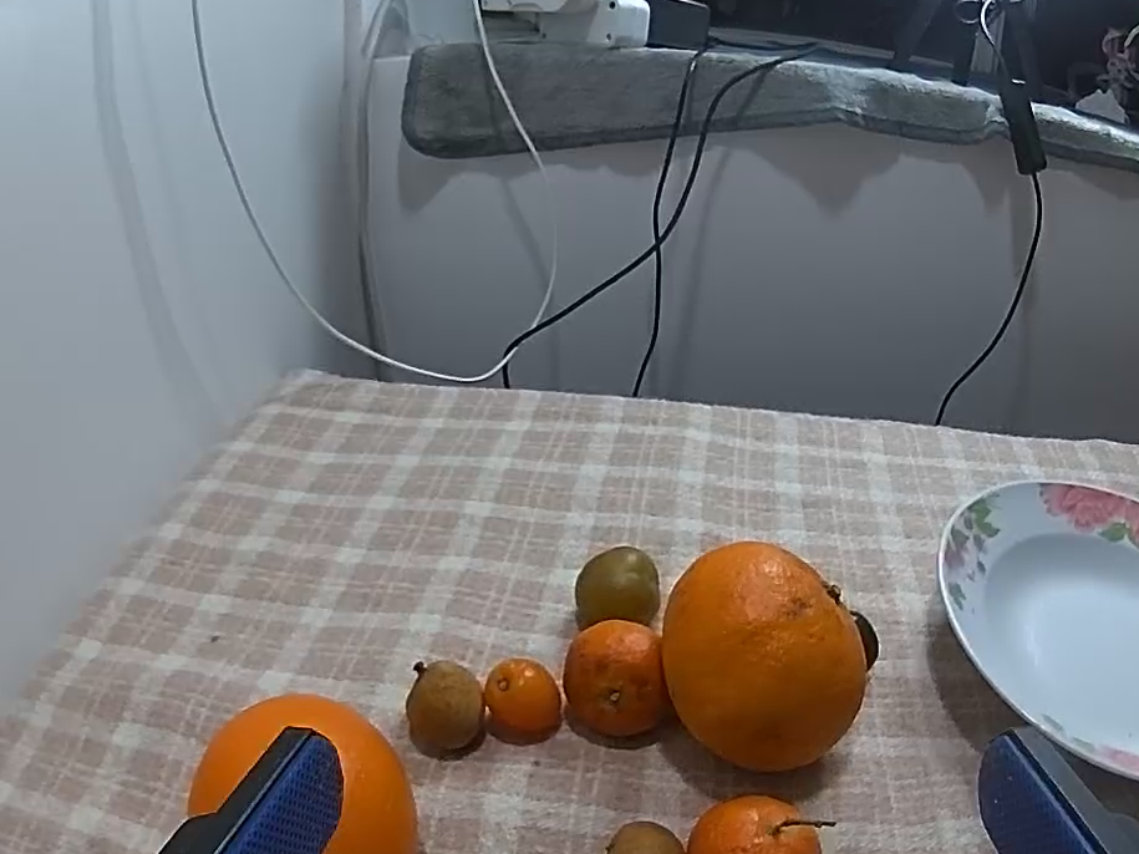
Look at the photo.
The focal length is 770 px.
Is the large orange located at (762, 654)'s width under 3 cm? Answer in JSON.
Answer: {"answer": false}
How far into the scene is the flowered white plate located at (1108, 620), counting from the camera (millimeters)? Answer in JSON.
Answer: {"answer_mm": 300}
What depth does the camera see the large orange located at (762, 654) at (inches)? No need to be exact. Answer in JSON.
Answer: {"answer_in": 8}
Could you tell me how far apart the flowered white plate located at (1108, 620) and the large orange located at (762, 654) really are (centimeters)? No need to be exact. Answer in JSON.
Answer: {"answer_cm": 19}
